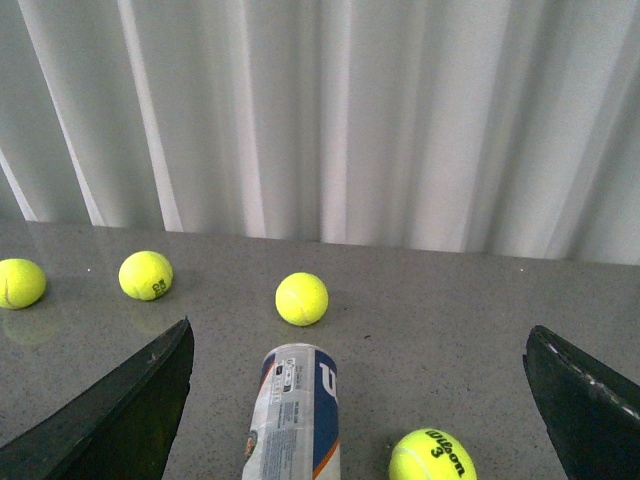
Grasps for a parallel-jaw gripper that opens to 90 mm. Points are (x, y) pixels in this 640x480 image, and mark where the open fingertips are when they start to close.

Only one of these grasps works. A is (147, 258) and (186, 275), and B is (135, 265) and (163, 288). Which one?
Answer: B

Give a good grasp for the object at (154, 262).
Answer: [[115, 287], [174, 263]]

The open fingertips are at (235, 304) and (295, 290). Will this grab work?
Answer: No

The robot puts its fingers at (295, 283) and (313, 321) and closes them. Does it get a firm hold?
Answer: Yes

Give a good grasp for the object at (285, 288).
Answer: [[270, 302], [334, 298]]

